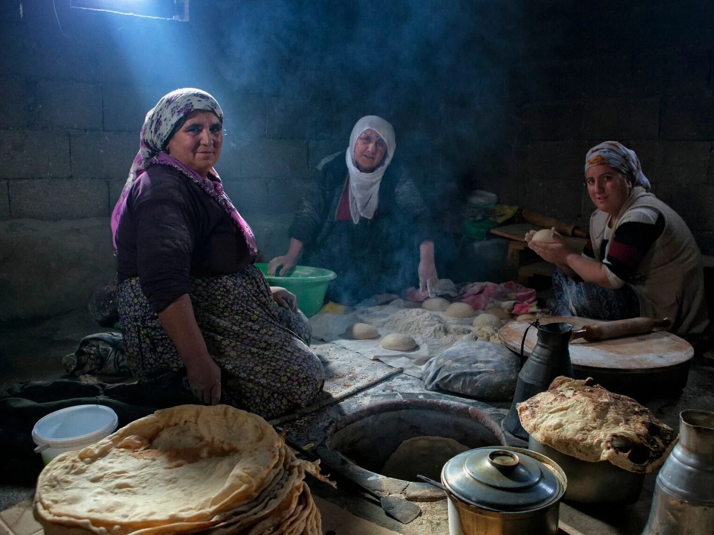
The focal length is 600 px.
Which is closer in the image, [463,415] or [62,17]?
[463,415]

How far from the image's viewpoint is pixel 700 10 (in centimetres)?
467

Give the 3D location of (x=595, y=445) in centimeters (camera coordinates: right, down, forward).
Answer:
(79, 59, 196)

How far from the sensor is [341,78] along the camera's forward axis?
6.03 meters

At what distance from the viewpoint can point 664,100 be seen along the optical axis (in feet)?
16.2

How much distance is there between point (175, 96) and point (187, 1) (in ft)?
9.61

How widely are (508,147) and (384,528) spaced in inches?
200

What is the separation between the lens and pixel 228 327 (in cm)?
277

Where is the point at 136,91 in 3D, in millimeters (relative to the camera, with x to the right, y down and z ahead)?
(-1799, -1438, 4932)

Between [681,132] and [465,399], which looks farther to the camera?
[681,132]

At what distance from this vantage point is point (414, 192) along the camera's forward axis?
4959mm

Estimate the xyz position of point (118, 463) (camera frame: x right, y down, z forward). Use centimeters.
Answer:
(-59, 49, 151)

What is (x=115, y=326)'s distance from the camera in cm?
427

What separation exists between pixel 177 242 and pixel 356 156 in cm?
258

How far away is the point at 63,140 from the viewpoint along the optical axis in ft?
15.3

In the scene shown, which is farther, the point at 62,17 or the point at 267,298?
the point at 62,17

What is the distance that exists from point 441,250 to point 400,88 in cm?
190

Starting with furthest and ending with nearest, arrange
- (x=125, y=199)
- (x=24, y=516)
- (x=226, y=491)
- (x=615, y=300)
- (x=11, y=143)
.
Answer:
1. (x=11, y=143)
2. (x=615, y=300)
3. (x=125, y=199)
4. (x=24, y=516)
5. (x=226, y=491)

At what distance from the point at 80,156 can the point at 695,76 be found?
16.3 feet

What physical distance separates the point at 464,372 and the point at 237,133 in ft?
11.1

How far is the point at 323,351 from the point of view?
3.82 meters

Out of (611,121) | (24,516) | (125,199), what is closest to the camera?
(24,516)

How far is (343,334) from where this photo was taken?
4.22 m
